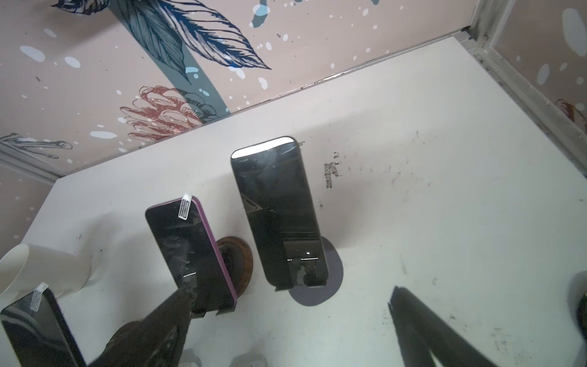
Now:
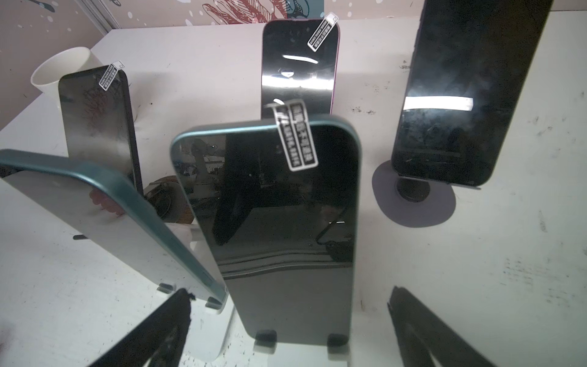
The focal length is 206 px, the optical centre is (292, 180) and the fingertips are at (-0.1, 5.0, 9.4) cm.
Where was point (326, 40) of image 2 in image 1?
[190, 210]
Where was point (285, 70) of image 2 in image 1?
[172, 236]
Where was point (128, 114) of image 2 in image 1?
[61, 320]
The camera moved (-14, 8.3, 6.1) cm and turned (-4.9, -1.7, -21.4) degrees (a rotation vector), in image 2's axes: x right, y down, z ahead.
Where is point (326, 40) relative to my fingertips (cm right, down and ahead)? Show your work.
Match in image 1: (190, 210)
Lens distortion: small
Without the rotation = (190, 210) rotated by (4.9, 1.7, 21.4) degrees = (197, 155)
Disparity in x = 197 - 326 = -129 px
Pixels from centre = 197 - 292 = -95 px
Depth = (focal length * move right - pixels from centre * move ahead) / disparity = (206 * (-14) - (-95) * 6.1) / (-129) = (-2884 - (-579.5)) / (-129) = -2304.5 / (-129) = 17.9 cm
Right of the camera ≈ 2.9 cm
Down from the camera ≈ -11.4 cm
From the fingertips = (right, down, depth) - fingertips = (2.9, -11.4, 17.9) - (-0.1, 5.0, 9.4) = (3.0, -16.4, 8.5) cm
Is that point where the fingertips would close? no
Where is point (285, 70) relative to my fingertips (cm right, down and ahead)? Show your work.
Match in image 1: (172, 236)
Lens distortion: small
Without the rotation = (172, 236) rotated by (4.9, 1.7, 21.4) degrees = (173, 172)
Disparity in x = 173 - 285 = -112 px
Pixels from centre = 173 - 292 = -119 px
Depth = (focal length * move right - pixels from centre * move ahead) / disparity = (206 * (-14) - (-119) * 6.1) / (-112) = (-2884 - (-725.9)) / (-112) = -2158.1 / (-112) = 19.3 cm
Right of the camera ≈ -0.6 cm
Down from the camera ≈ -9.5 cm
From the fingertips = (right, down, depth) - fingertips = (-0.6, -9.5, 19.3) - (-0.1, 5.0, 9.4) = (-0.5, -14.5, 9.9) cm
Is that point where the fingertips would close? no
